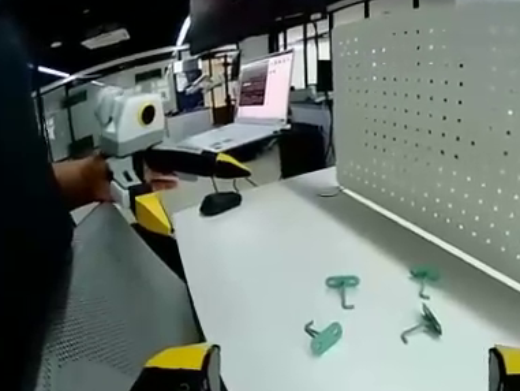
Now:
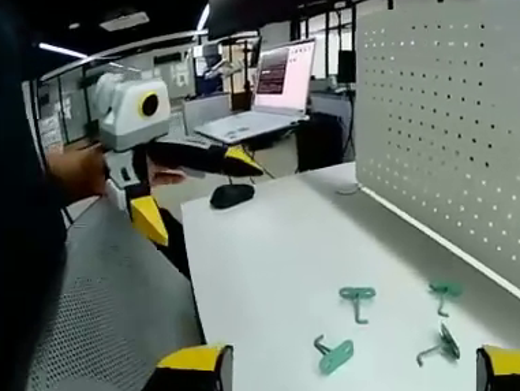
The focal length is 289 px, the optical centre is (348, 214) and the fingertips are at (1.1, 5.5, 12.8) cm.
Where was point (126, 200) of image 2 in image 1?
[130, 199]
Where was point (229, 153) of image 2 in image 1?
[220, 158]
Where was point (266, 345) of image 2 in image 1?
[259, 333]
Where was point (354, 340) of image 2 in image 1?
[341, 323]
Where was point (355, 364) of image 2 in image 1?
[344, 345]
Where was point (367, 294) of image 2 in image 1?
[352, 282]
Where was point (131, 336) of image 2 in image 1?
[136, 329]
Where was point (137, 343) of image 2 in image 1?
[143, 334]
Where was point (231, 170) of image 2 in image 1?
[223, 173]
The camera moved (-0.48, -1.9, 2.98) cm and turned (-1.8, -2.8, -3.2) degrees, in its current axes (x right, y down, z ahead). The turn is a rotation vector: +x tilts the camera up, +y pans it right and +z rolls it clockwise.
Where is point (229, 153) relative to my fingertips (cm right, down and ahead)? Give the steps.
In image 1: (220, 158)
Lens distortion: too large to triangulate
Depth ≈ 29.1 cm
Right of the camera ≈ -12.9 cm
Down from the camera ≈ -6.6 cm
Offset = (right, down, depth) - fingertips = (-12.9, -6.6, 29.1) - (1.1, 5.5, 12.8) = (-14.0, -12.1, 16.3) cm
Between the fingers? no
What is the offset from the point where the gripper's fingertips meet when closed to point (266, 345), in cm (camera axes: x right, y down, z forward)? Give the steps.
In image 1: (259, 333)
Lens distortion: significant, but it mostly cancels in the depth
With the camera's turn undone = (259, 333) rotated by (1.8, 2.8, 3.2) degrees = (269, 316)
Shift in y = 316 - 345 = -29 px
Pixels from centre = 316 - 214 = 102 px
Depth = (focal length × move down - pixels from centre × move ahead) / shift = (289 × (-1.9) - 102 × 2.98) / (-29) = (-549.1 - 303.96) / (-29) = -853.06 / (-29) = 29.4 cm
Right of the camera ≈ -9.2 cm
Down from the camera ≈ 14.7 cm
Offset = (right, down, depth) - fingertips = (-9.2, 14.7, 29.4) - (1.1, 5.5, 12.8) = (-10.3, 9.2, 16.6) cm
Between the fingers? no
